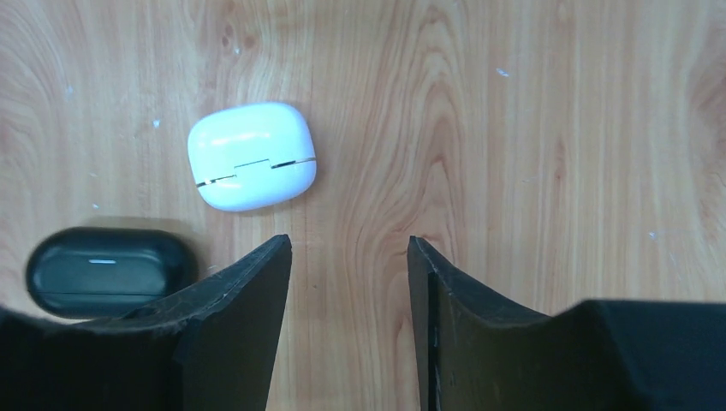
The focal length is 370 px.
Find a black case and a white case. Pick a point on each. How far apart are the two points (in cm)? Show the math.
Black case: pixel (106, 270), depth ≈ 14.9 cm
White case: pixel (252, 157), depth ≈ 15.4 cm
Difference across the image ≈ 7.5 cm
Depth difference = 15.4 - 14.9 = 0.5 cm
Straight-line distance = √(difference across the image² + depth difference²) = √(7.5² + 0.5²) = 7.5 cm
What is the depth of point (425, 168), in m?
0.189
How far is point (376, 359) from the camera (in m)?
0.189
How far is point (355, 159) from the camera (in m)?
0.184
